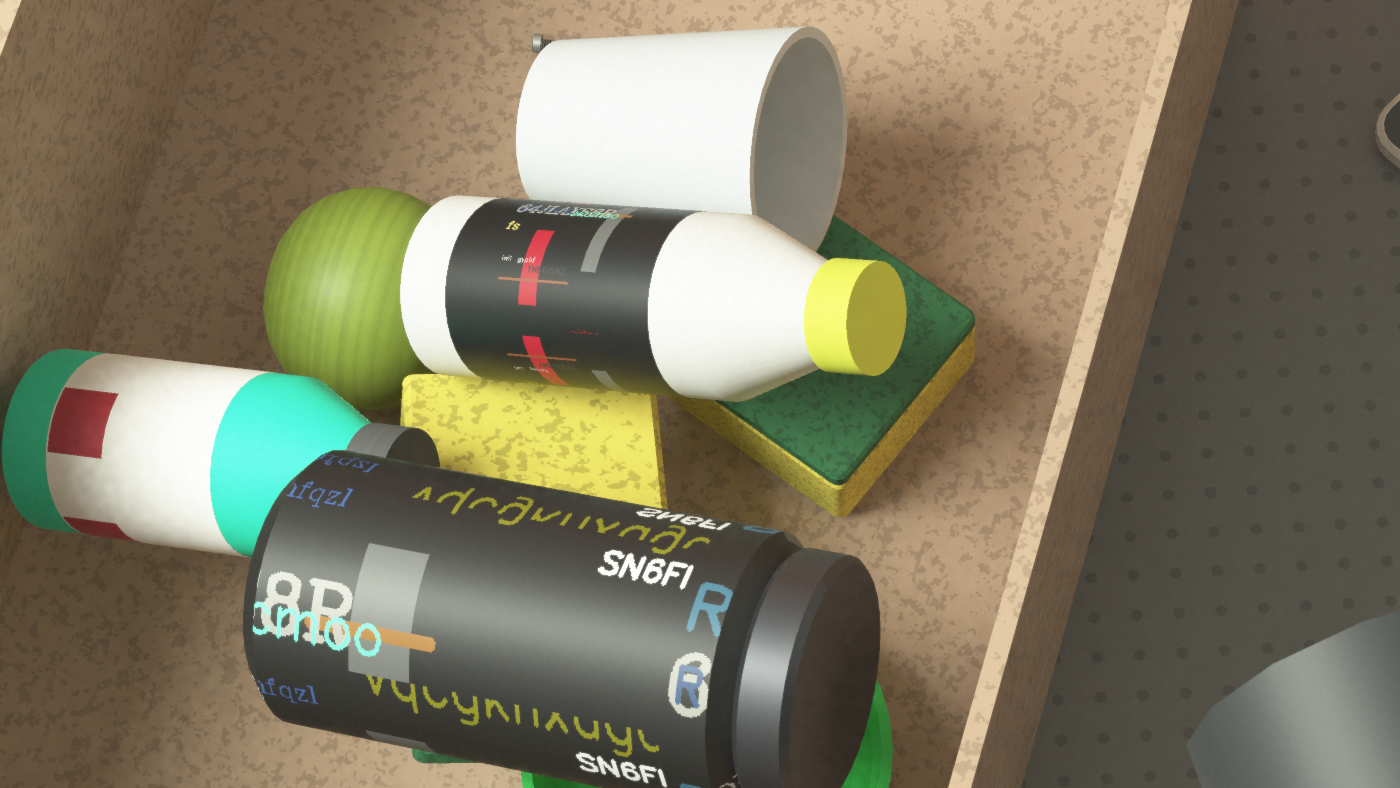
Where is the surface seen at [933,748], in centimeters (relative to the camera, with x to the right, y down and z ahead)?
(6.5, 9.9, 136.1)

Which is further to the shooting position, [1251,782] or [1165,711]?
[1165,711]

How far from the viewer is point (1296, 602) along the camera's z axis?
54.17 inches

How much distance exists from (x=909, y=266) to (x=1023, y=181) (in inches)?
1.69

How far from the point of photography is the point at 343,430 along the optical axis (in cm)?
130.0

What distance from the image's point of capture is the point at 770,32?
4.430ft

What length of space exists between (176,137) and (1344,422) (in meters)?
0.353

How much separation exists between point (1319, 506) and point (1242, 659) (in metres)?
0.051

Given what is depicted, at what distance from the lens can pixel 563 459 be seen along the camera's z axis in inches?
52.35

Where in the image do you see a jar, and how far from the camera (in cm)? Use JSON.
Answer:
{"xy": [558, 630], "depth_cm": 119.2}

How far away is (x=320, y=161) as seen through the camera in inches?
56.68

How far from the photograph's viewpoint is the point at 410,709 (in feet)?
3.984

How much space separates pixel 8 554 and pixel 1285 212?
382mm

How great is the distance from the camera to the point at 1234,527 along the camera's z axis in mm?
1385

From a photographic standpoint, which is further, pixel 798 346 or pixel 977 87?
pixel 977 87

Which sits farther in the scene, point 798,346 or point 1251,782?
point 798,346

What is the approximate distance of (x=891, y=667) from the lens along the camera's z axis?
1.371 m

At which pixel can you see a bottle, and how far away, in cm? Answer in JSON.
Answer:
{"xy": [638, 299], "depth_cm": 128.1}

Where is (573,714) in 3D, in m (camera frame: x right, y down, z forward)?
(-0.031, 0.078, 1.193)
